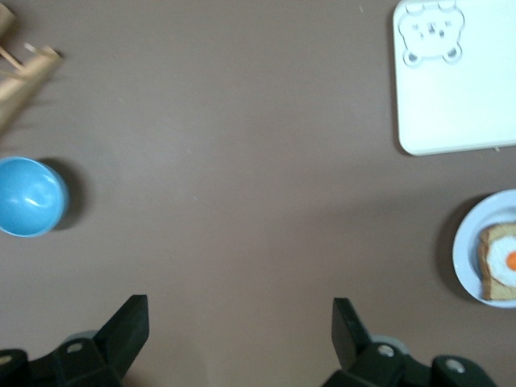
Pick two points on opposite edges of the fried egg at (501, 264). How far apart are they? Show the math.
True size: about 7.9 cm
Edge pixels: (501, 238), (501, 282)
Size in the image = 282 - 238 = 44 px
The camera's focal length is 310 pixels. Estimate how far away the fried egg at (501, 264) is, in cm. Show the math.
Depth = focal length * true size / size in the image = 310 * 7.9 / 44 = 55.7 cm
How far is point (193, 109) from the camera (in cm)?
55.6
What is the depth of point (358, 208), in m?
0.582
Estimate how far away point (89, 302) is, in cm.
59.7
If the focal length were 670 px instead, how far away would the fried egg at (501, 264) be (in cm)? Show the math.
Depth = focal length * true size / size in the image = 670 * 7.9 / 44 = 120.3 cm
